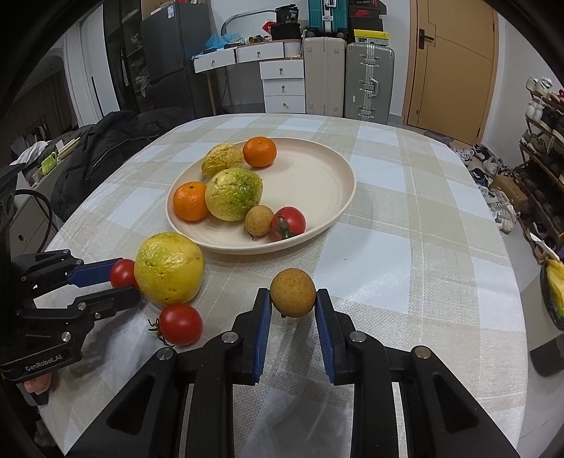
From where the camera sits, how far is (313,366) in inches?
4.81

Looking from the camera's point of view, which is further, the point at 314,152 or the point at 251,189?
the point at 314,152

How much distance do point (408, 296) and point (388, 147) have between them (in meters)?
0.28

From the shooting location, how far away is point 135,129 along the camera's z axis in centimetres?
63.3

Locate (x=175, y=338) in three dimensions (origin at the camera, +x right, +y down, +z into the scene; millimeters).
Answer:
(-75, 61, 116)

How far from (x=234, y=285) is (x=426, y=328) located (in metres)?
0.15

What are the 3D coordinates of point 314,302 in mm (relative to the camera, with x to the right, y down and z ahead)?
(13, 33, 119)

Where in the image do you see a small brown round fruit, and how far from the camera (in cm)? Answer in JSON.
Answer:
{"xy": [292, 292], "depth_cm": 11.3}

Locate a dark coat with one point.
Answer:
[116,148]

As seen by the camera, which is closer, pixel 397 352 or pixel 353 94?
pixel 397 352

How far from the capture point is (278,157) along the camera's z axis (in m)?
0.29

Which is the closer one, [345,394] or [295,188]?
[345,394]

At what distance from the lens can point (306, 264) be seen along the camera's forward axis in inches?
6.91

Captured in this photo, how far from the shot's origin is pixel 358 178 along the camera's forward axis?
0.26m

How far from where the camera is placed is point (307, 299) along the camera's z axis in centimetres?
11.4

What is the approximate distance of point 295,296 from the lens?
0.369 ft

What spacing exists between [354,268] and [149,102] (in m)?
3.52

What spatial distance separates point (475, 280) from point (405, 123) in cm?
319.7

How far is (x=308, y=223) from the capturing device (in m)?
0.20
